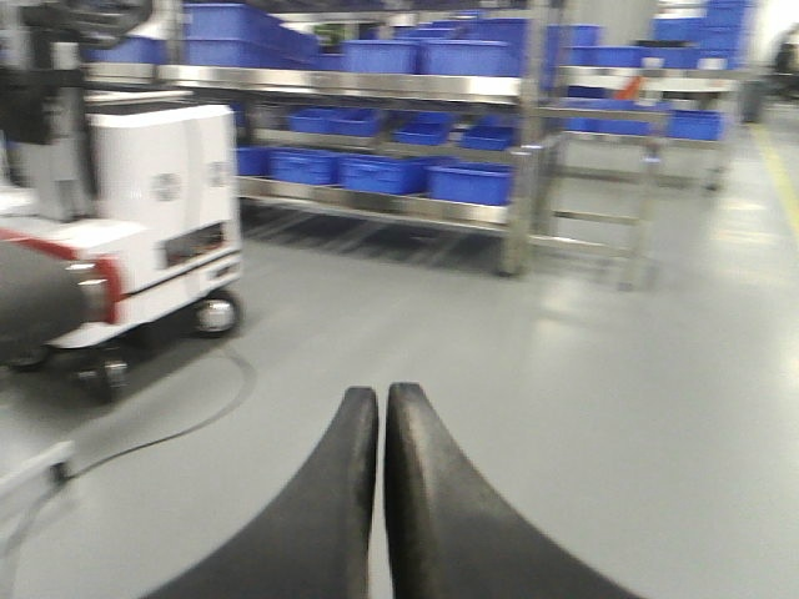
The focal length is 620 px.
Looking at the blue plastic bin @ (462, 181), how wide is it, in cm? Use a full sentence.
The estimated width of the blue plastic bin @ (462, 181) is 17.7 centimeters.

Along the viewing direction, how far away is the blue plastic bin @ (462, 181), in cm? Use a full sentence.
The estimated depth of the blue plastic bin @ (462, 181) from the camera is 279.7 centimeters.

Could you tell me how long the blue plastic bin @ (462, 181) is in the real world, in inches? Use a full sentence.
The longest measurement of the blue plastic bin @ (462, 181) is around 14.4 inches.

